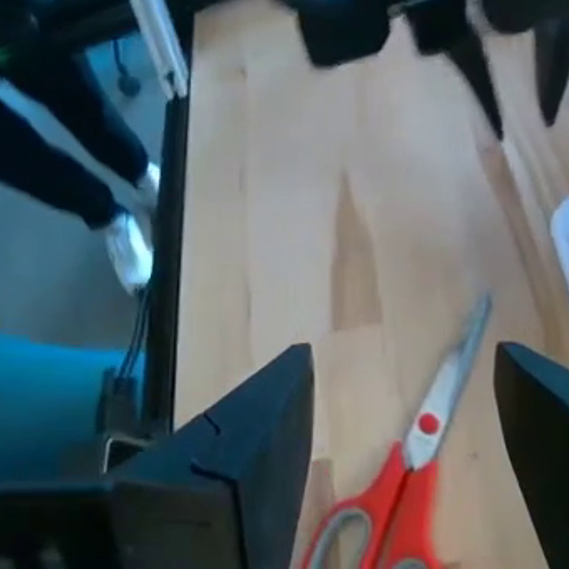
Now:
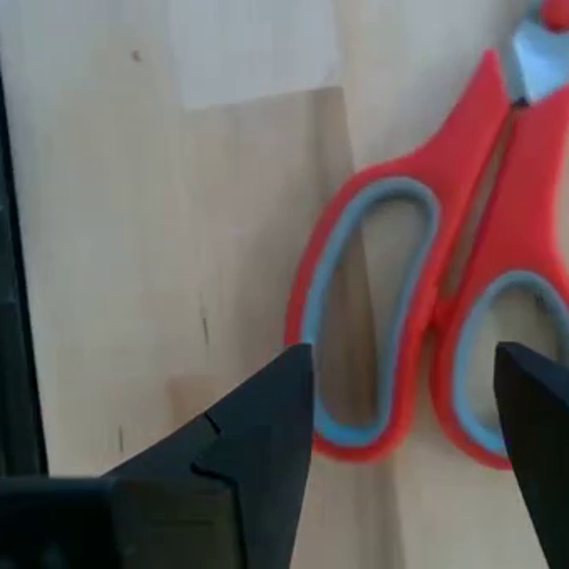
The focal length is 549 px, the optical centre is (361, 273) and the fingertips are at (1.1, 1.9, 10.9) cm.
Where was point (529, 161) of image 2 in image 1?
[414, 499]
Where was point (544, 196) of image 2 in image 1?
[422, 516]
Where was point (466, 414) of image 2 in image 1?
out of view
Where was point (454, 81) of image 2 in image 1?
[382, 457]
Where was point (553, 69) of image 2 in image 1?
[425, 452]
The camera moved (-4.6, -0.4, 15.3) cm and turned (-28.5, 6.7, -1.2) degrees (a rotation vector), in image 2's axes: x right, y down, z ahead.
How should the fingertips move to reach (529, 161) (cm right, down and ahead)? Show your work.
Same point in image 1: (414, 499)
Lens distortion: small
Corrected for the turn = (414, 499) rotated by (28.5, -6.7, 1.2) degrees = (345, 214)
Disparity in x = 345 - 529 = -184 px
Pixels from centre = 345 - 361 = -16 px
Depth = (focal length · move right - pixels from centre · move ahead) / disparity = (549 · (-4.6) - (-16) · 15.3) / (-184) = (-2525.4 - (-244.8)) / (-184) = -2280.6 / (-184) = 12.4 cm
Right of the camera = (x - centre x) · depth / focal length = (529 - 361) · 12.4 / 549 = 3.8 cm
Down from the camera = (y - centre y) · depth / focal length = (161 - 273) · 12.4 / 549 = -2.5 cm
From the fingertips = (right, down, depth) - fingertips = (3.8, -2.5, 12.4) - (1.1, 1.9, 10.9) = (2.7, -4.4, 1.5) cm
Between the fingers? no
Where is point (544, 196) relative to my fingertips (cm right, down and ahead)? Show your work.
Same point in image 1: (422, 516)
Lens distortion: small
Corrected for the turn = (422, 516) rotated by (28.5, -6.7, 1.2) degrees = (352, 228)
Disparity in x = 352 - 544 = -192 px
Pixels from centre = 352 - 361 = -9 px
Depth = (focal length · move right - pixels from centre · move ahead) / disparity = (549 · (-4.6) - (-9) · 15.3) / (-192) = (-2525.4 - (-137.7)) / (-192) = -2387.7 / (-192) = 12.4 cm
Right of the camera = (x - centre x) · depth / focal length = (544 - 361) · 12.4 / 549 = 4.1 cm
Down from the camera = (y - centre y) · depth / focal length = (196 - 273) · 12.4 / 549 = -1.7 cm
From the fingertips = (right, down, depth) - fingertips = (4.1, -1.7, 12.4) - (1.1, 1.9, 10.9) = (3.0, -3.6, 1.5) cm
Between the fingers? no
